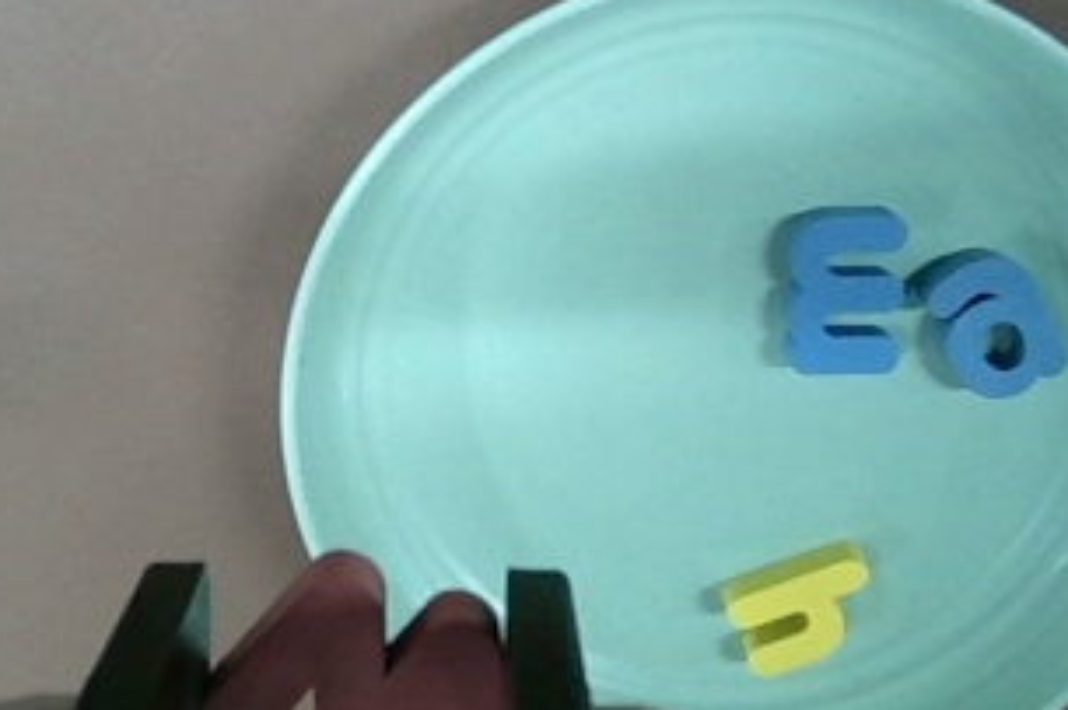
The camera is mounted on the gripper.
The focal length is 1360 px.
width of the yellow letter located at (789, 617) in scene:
3.3 cm
